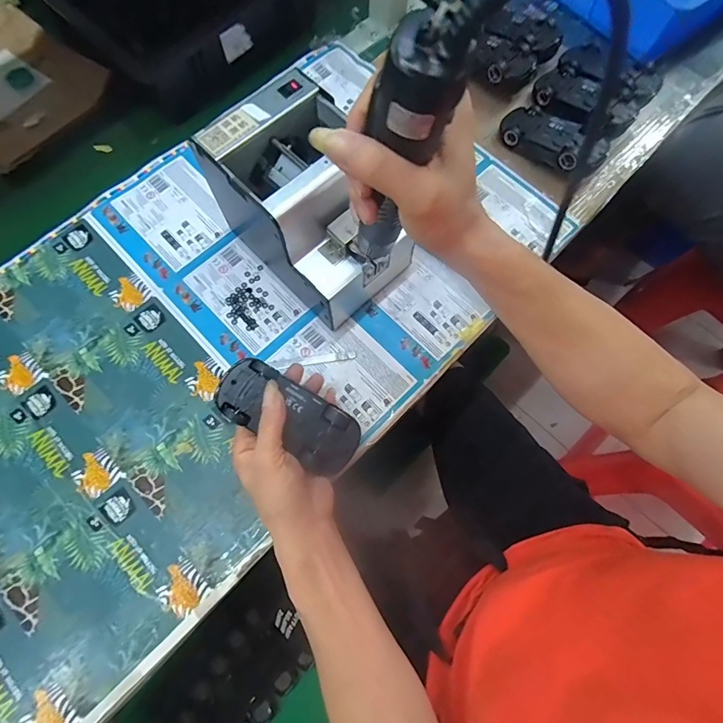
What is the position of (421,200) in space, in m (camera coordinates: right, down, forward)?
(0.033, -0.088, 0.224)

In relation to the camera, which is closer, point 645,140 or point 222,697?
point 645,140

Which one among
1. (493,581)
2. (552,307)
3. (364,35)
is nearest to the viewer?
(552,307)

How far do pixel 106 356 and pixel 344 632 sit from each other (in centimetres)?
37.3

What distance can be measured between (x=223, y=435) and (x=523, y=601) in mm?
337

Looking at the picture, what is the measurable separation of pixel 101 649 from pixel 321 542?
22.9cm

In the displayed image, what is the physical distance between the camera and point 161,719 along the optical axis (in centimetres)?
93.5

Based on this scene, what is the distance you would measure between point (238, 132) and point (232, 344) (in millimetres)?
211

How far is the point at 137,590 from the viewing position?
0.38m

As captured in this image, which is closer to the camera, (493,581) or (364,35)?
(493,581)

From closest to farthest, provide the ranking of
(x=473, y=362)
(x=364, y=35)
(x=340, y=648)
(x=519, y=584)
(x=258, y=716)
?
(x=340, y=648)
(x=519, y=584)
(x=364, y=35)
(x=473, y=362)
(x=258, y=716)

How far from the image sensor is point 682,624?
0.26 m

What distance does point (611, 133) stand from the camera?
516 mm

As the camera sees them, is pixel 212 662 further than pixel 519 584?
Yes

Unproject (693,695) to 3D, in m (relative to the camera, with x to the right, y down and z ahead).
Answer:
(0.182, 0.183, 0.225)

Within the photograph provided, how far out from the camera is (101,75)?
0.57 meters

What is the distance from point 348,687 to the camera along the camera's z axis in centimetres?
32.7

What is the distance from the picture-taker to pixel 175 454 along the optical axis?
0.42 m

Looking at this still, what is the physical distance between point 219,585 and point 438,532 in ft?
1.11

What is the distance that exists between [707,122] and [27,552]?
3.138ft

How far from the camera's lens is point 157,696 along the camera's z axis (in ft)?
3.13

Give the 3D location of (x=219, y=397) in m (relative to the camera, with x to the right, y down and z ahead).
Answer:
(-0.125, 0.031, 0.361)

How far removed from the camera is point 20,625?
1.231 feet
